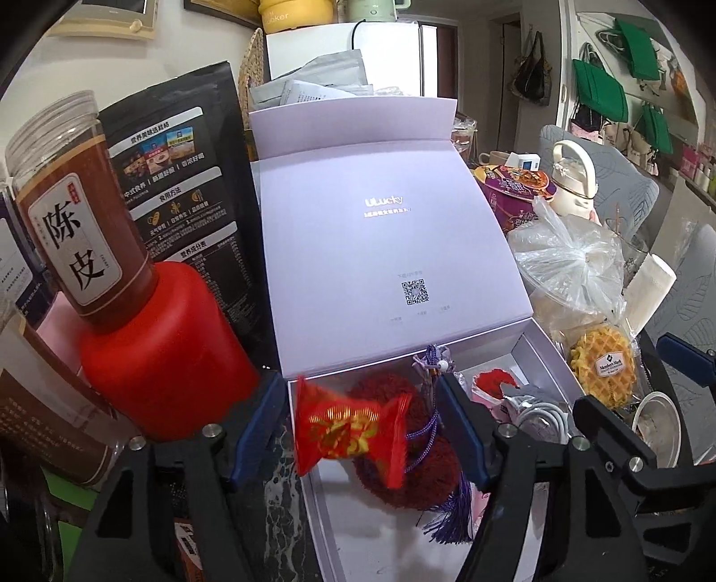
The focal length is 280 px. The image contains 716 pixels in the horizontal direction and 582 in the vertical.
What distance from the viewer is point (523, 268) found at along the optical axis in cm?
22.3

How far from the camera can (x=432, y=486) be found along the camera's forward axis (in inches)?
5.51

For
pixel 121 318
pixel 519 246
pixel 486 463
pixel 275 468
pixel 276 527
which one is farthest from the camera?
pixel 519 246

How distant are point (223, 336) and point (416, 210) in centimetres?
19.0

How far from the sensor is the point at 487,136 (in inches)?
94.42

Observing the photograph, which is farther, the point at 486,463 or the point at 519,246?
the point at 519,246

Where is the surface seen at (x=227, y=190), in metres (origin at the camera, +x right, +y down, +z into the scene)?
(-0.101, -0.087, 0.184)

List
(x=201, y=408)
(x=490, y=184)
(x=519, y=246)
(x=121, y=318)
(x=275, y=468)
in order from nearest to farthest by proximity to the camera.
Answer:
1. (x=121, y=318)
2. (x=201, y=408)
3. (x=275, y=468)
4. (x=519, y=246)
5. (x=490, y=184)

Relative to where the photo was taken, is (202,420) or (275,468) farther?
(275,468)

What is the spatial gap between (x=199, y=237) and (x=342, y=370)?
0.150 m

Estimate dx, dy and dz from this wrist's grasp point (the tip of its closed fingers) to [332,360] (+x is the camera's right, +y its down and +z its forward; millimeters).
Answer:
(-17, 6, 63)

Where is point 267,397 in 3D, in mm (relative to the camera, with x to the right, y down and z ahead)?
(-32, 34, 92)

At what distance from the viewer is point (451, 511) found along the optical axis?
0.494ft

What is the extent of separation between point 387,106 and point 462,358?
0.849 feet

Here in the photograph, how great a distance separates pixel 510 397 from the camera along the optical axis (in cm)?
18.2

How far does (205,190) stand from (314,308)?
0.411 feet

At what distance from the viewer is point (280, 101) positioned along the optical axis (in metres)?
0.343

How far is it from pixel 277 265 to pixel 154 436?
0.518ft

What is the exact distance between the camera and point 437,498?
0.463ft

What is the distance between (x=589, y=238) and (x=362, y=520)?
0.342m

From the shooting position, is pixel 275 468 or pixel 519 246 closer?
pixel 275 468

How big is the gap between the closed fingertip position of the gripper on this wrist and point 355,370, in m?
0.066

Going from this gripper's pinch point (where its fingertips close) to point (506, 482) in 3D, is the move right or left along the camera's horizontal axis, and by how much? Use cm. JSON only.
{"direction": "right", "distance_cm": 3.8}

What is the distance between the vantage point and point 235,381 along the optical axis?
0.161m

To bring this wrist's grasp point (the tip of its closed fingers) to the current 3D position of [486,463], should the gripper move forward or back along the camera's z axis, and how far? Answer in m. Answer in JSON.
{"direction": "back", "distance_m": 0.069}

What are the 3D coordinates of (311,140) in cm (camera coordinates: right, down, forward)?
(-4.7, -16.8, 24.5)

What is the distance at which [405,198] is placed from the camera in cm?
23.9
